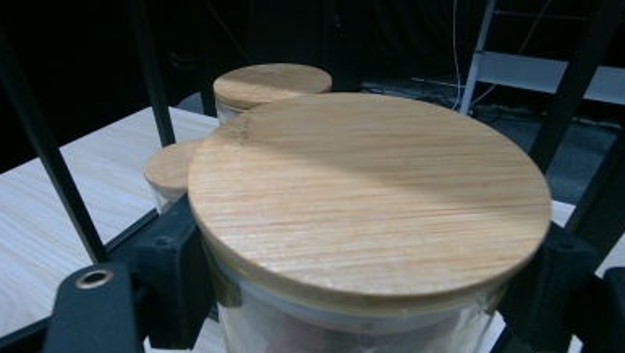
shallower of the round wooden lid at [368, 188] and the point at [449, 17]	the round wooden lid at [368, 188]
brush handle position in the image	no brush handle visible
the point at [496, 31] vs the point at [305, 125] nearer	the point at [305, 125]
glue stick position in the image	not in frame
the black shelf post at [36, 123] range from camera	219 millimeters
